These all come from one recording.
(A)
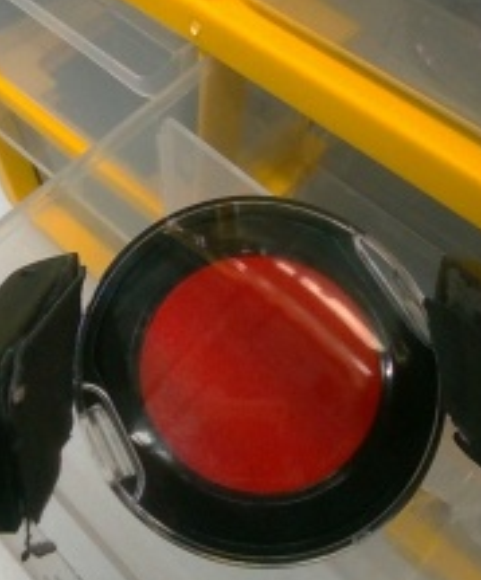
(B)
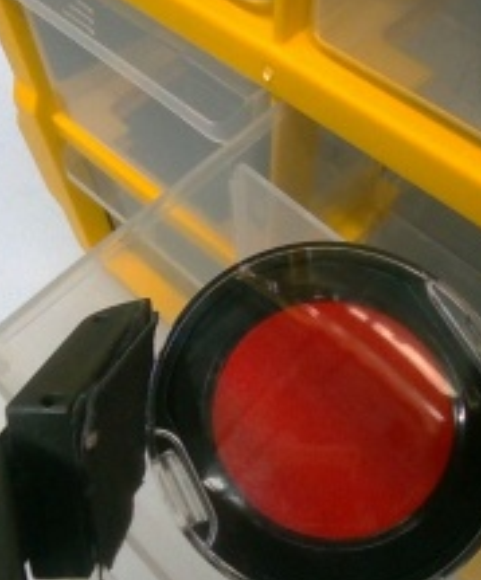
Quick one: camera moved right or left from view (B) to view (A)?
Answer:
Right.
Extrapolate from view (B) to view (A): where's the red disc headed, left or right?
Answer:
Left.
